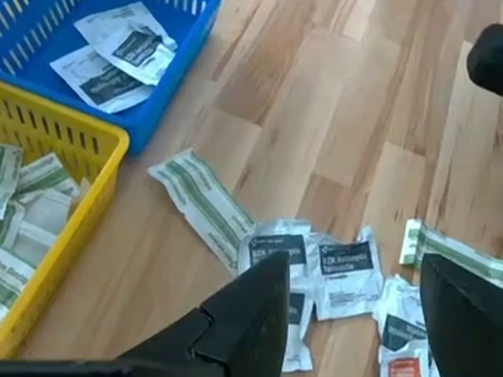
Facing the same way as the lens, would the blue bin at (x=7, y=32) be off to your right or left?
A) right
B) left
B
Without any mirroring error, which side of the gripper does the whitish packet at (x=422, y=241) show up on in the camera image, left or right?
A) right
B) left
A
